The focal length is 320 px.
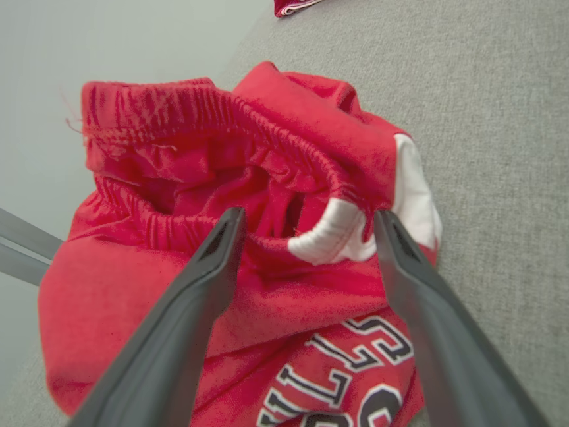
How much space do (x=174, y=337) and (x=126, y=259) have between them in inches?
2.56

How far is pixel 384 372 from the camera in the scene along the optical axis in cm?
9.3

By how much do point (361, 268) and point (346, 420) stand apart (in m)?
0.04

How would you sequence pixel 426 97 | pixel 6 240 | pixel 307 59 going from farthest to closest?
pixel 6 240, pixel 307 59, pixel 426 97

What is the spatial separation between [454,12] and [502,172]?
149mm

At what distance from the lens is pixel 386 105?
19.2cm

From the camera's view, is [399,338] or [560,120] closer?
[399,338]

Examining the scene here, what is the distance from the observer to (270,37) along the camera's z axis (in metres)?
0.36

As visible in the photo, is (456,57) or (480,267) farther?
(456,57)

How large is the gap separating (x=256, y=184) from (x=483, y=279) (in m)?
0.10

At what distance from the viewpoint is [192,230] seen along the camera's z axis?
0.12 m

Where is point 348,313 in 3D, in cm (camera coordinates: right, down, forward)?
(1.9, 3.0, 9.7)

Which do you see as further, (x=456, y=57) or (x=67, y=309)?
(x=456, y=57)

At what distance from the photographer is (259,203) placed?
13.1 cm

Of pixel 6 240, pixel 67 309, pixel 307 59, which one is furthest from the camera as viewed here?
pixel 6 240

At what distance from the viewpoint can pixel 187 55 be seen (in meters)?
0.70

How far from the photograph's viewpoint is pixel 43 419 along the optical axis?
0.660ft

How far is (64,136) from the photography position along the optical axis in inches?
21.18

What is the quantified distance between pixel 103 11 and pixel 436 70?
2.045ft

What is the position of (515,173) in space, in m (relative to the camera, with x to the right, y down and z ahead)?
(0.101, -0.017, 0.133)

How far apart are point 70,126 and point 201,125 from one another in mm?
556

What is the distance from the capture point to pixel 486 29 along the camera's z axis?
189 millimetres

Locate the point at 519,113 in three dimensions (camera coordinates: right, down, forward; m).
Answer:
(0.115, -0.049, 0.147)
